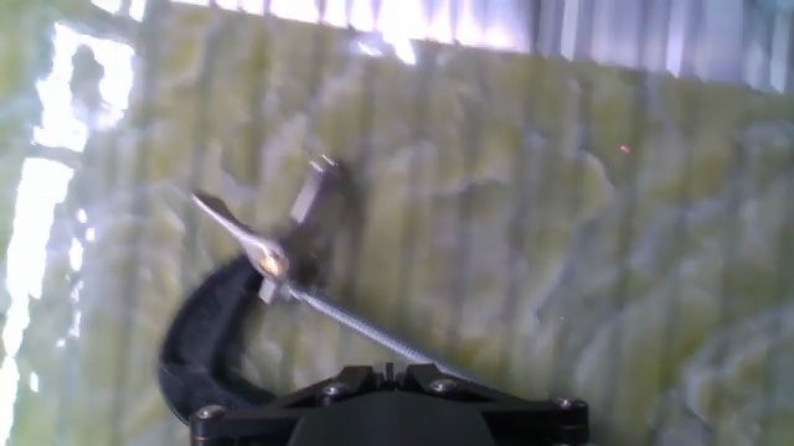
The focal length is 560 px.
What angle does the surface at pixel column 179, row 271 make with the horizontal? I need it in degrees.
0 deg
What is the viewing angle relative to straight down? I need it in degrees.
2 deg
